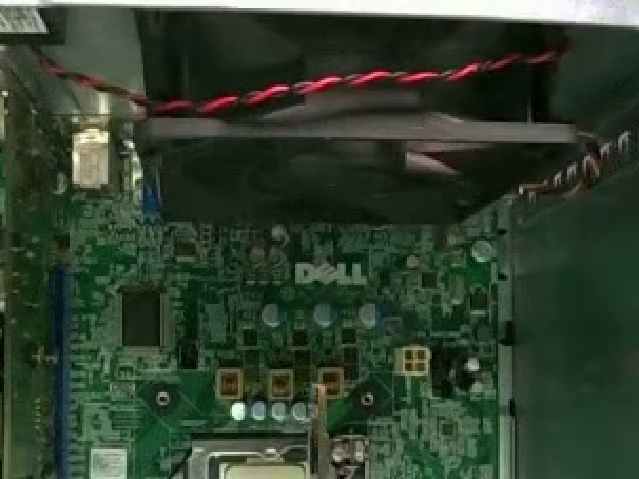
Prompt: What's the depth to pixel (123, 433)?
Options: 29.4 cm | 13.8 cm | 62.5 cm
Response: 29.4 cm

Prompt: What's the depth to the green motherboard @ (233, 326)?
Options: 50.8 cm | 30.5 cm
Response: 30.5 cm

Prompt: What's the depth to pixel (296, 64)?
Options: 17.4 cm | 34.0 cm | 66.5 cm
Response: 17.4 cm

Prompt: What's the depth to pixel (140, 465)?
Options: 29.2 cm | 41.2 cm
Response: 29.2 cm

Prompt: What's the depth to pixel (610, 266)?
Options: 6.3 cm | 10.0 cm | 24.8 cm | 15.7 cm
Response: 24.8 cm

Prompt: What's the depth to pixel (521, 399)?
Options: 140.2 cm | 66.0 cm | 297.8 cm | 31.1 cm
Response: 31.1 cm

